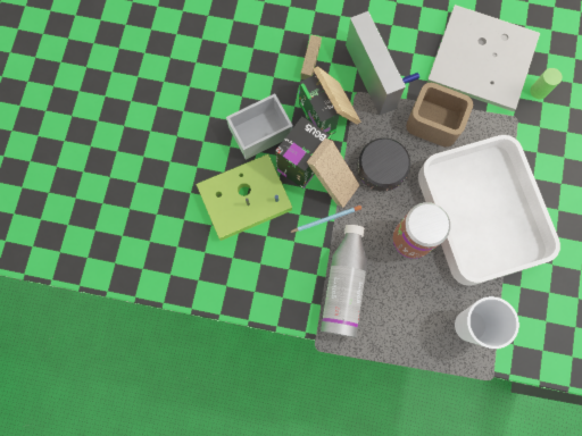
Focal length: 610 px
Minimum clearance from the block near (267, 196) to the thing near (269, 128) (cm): 1.4
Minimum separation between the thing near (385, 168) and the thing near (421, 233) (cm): 5.6
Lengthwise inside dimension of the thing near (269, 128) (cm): 8.2
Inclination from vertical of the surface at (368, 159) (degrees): 89
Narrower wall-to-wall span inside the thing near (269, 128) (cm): 5.6
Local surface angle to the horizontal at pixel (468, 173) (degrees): 0
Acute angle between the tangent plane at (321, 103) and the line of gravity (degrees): 89
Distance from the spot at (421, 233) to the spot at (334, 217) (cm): 17.2
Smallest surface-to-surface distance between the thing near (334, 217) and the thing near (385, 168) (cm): 3.5
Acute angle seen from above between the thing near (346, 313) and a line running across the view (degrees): 80
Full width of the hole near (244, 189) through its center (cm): 2.2
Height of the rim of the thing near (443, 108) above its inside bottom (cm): 5.3
